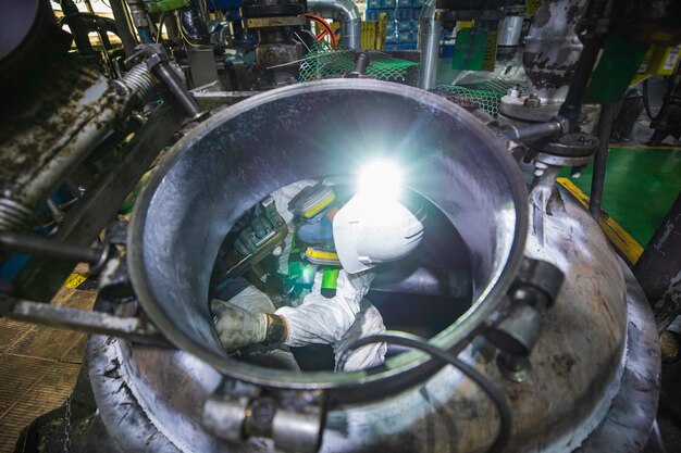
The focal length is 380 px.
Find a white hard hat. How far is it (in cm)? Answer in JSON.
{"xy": [374, 233], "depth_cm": 94.5}
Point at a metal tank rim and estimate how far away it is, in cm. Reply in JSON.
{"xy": [392, 366], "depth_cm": 46.9}
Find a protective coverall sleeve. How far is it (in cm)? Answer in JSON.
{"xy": [326, 311], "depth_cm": 97.5}
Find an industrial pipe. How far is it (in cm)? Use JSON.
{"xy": [602, 158], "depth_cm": 82.6}
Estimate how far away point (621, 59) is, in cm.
58.8
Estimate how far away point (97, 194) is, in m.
0.648
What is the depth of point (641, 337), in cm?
72.6
